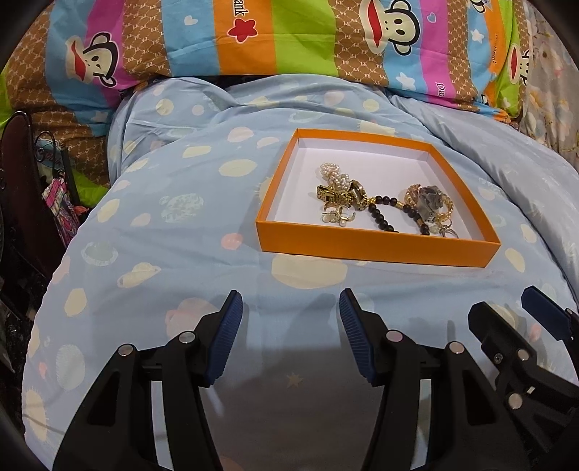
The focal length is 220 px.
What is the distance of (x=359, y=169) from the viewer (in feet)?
0.846

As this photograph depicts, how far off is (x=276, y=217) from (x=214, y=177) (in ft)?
0.388

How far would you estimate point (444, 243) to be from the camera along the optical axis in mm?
132

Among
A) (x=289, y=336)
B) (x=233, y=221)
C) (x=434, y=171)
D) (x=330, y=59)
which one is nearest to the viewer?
(x=289, y=336)

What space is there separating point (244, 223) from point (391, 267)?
0.130m

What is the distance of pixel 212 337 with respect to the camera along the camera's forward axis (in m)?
0.077

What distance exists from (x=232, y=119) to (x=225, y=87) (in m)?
0.176

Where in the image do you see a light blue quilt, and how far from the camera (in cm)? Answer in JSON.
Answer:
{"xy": [173, 232], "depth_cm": 19.6}

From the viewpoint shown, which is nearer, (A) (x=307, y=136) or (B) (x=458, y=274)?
(B) (x=458, y=274)

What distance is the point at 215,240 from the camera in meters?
0.186

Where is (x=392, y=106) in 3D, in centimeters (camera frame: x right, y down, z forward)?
(22.5, -28.2, 39.1)

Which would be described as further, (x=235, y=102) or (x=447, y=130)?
(x=235, y=102)

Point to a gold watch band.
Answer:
(334,195)

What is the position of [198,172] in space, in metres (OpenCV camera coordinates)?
(-0.123, -0.085, 0.275)

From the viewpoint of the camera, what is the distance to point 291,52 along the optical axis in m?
0.391

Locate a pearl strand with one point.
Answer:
(334, 176)

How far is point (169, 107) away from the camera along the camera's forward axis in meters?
0.414

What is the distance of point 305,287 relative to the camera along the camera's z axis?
14.6cm

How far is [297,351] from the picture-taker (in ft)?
0.386

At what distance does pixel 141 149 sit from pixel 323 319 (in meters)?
0.538
